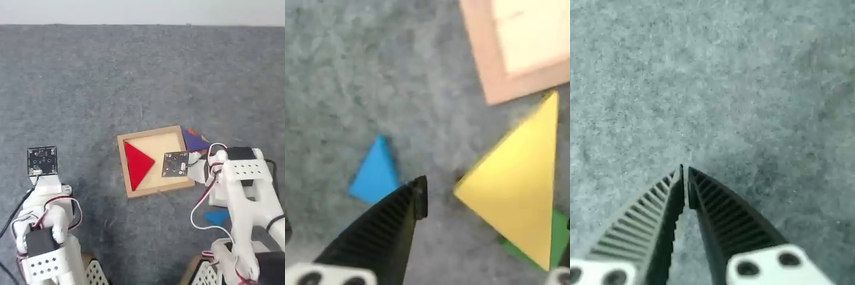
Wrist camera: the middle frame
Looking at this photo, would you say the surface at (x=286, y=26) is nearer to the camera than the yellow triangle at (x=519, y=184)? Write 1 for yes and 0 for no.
1
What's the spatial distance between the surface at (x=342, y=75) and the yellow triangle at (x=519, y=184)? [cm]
10.1 cm
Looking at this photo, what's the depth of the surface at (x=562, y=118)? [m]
0.131 m
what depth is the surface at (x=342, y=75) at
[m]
0.124 m
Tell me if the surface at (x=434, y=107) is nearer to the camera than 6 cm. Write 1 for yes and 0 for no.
0
